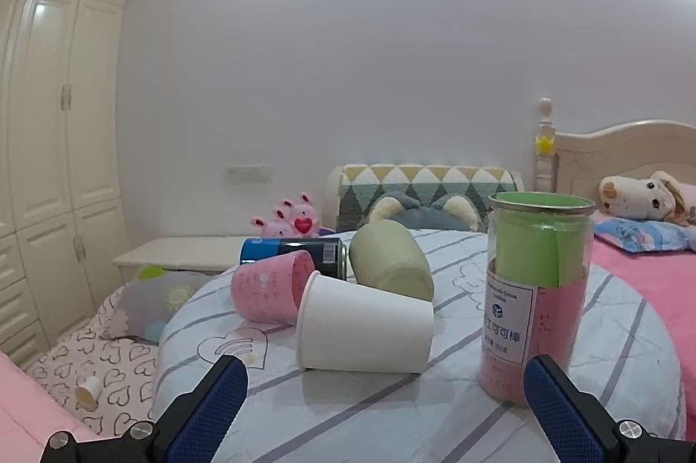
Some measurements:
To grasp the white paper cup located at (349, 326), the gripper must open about 5.7cm.
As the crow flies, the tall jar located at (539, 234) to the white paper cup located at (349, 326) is 12.7cm.
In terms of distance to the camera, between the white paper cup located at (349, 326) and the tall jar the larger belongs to the white paper cup.
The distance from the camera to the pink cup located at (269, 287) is 28.2cm.
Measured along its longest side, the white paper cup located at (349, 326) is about 8.7cm.
